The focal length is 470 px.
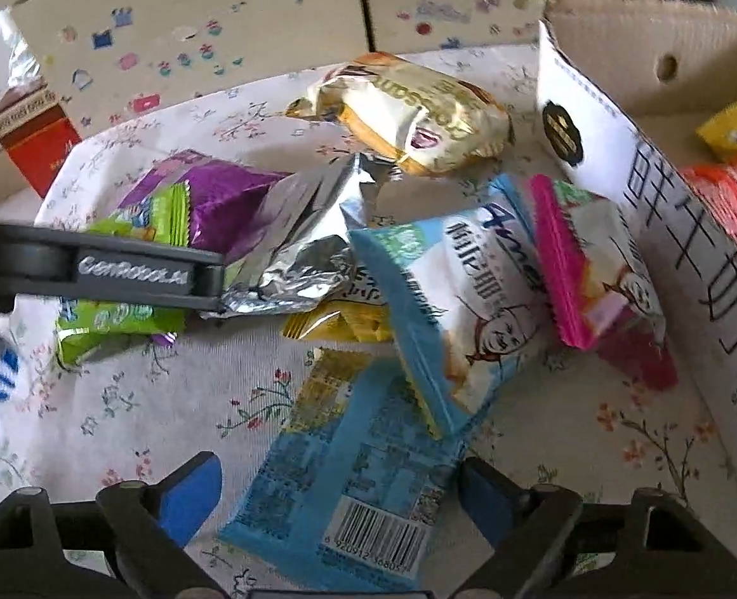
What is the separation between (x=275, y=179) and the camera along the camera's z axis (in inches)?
9.08

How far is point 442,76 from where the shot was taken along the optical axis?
0.230 meters

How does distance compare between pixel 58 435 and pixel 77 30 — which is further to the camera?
pixel 77 30

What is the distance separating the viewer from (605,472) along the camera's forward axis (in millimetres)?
146

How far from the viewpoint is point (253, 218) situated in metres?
0.210

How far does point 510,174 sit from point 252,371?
0.166m

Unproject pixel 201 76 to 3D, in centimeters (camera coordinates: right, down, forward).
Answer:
(-13.3, -18.7, 34.1)

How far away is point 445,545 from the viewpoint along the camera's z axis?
0.460ft

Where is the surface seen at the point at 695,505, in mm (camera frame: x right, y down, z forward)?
(124, 72, 133)

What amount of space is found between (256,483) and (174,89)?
1.090 ft

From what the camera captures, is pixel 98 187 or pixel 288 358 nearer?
pixel 288 358

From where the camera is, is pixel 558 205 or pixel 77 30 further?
pixel 77 30

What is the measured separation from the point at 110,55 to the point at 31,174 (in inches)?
14.20

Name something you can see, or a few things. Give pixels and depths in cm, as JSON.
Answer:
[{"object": "light blue barcode packet", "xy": [354, 490], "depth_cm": 14.3}, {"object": "blue-and-white packet", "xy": [450, 294], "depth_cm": 14.6}, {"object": "cardboard box", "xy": [690, 299], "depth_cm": 15.3}]

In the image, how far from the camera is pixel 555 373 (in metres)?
0.171

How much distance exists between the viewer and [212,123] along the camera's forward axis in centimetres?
32.5

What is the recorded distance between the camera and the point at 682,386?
15.9 centimetres

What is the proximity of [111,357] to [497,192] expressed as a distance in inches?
7.38
